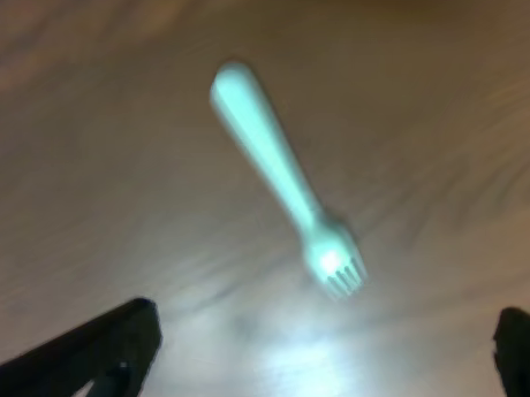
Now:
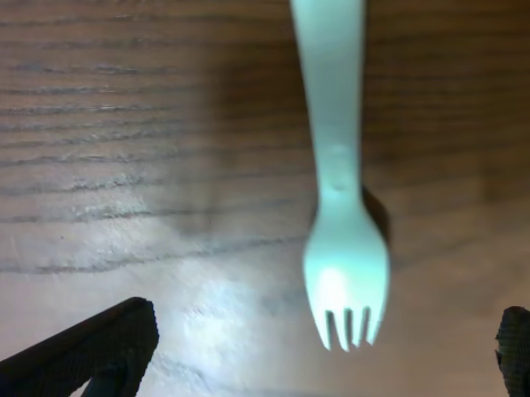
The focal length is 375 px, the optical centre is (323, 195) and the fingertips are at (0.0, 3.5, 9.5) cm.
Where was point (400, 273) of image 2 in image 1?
[362, 240]
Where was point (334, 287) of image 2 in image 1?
[329, 263]
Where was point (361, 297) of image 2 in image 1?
[344, 261]
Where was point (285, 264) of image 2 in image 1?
[293, 269]
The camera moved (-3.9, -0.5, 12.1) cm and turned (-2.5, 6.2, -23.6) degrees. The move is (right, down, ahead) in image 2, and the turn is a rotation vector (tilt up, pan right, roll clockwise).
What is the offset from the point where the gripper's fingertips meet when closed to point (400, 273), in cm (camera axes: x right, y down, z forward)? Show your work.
Match in image 1: (362, 240)
Lens distortion: small
Corrected for the turn = (362, 240) rotated by (2.5, -6.2, 23.6) degrees = (305, 227)
Disparity in x = 305 - 400 = -95 px
Pixels from centre = 305 - 323 = -18 px
Depth = (focal length * move right - pixels from centre * move ahead) / disparity = (375 * (-3.9) - (-18) * 12.1) / (-95) = (-1462.5 - (-217.8)) / (-95) = -1244.7 / (-95) = 13.1 cm
Right of the camera = (x - centre x) * depth / focal length = (400 - 323) * 13.1 / 375 = 2.7 cm
Down from the camera = (y - centre y) * depth / focal length = (273 - 195) * 13.1 / 375 = 2.7 cm
From the fingertips = (right, down, depth) - fingertips = (2.7, 2.7, 13.1) - (0.0, 3.5, 9.5) = (2.7, -0.8, 3.6) cm
Between the fingers? no
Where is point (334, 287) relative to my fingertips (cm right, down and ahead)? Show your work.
Match in image 1: (329, 263)
Lens distortion: small
Corrected for the turn = (329, 263) rotated by (2.5, -6.2, 23.6) degrees = (265, 236)
Disparity in x = 265 - 334 = -69 px
Pixels from centre = 265 - 323 = -58 px
Depth = (focal length * move right - pixels from centre * move ahead) / disparity = (375 * (-3.9) - (-58) * 12.1) / (-69) = (-1462.5 - (-701.8)) / (-69) = -760.7 / (-69) = 11.0 cm
Right of the camera = (x - centre x) * depth / focal length = (334 - 323) * 11.0 / 375 = 0.3 cm
Down from the camera = (y - centre y) * depth / focal length = (287 - 195) * 11.0 / 375 = 2.7 cm
From the fingertips = (right, down, depth) - fingertips = (0.3, 2.7, 11.0) - (0.0, 3.5, 9.5) = (0.3, -0.8, 1.5) cm
Between the fingers? no
